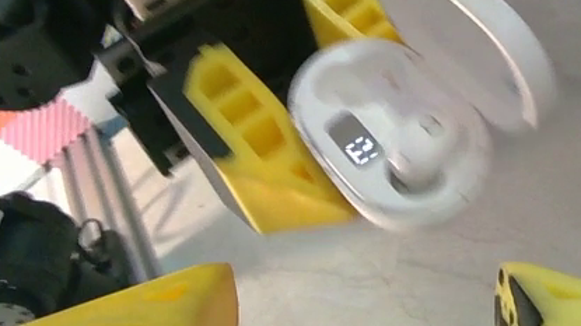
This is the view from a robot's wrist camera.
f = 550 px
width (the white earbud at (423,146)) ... 13 mm
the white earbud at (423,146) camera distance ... 132 mm
